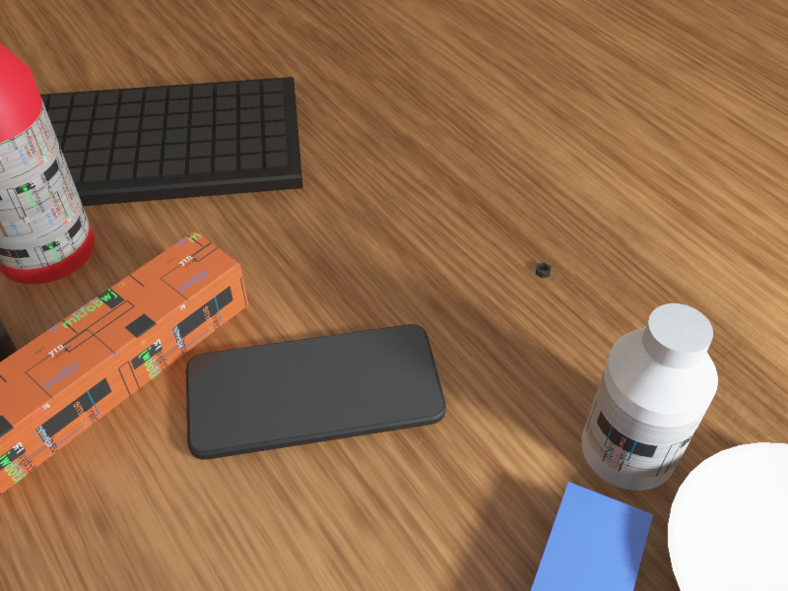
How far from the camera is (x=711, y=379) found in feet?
1.320

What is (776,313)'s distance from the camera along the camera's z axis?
53.9cm

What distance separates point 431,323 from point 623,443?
0.154m

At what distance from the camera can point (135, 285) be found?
498mm

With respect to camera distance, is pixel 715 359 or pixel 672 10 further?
pixel 672 10

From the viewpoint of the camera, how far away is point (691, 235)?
587 millimetres

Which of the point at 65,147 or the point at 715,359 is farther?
the point at 65,147

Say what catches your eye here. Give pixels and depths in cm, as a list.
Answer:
- bottle (651, 399): 39.7 cm

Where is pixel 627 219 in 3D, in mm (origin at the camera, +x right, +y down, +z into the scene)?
(171, -56, 598)

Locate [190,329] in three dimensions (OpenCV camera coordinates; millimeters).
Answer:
(-126, 21, 506)

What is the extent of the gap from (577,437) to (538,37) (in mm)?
427

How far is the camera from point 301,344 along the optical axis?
1.675ft

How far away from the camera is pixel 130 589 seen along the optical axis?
0.417 meters

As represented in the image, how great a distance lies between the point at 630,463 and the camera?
0.435 meters

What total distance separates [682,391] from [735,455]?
0.218 ft

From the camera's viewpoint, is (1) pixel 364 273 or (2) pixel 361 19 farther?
(2) pixel 361 19

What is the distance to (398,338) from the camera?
20.24 inches

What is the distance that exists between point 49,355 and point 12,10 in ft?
1.562
